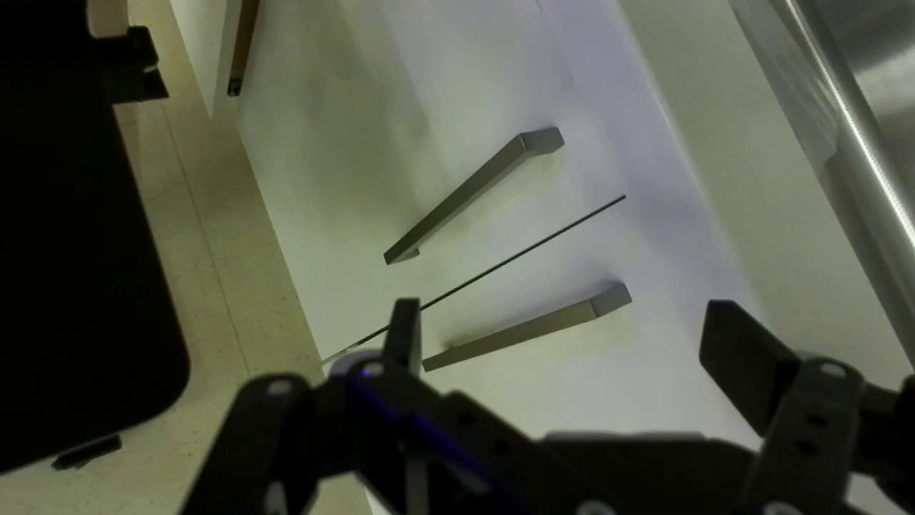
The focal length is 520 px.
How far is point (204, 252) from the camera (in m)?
0.976
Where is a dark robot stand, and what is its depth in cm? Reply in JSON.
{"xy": [78, 287], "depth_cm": 21.2}
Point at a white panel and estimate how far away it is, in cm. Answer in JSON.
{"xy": [204, 43], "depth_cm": 87.3}
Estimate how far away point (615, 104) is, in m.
0.260
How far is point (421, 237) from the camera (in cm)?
43.4
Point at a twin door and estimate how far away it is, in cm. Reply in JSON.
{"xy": [336, 199], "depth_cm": 65.6}
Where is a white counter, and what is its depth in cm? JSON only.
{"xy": [687, 92], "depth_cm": 25.0}
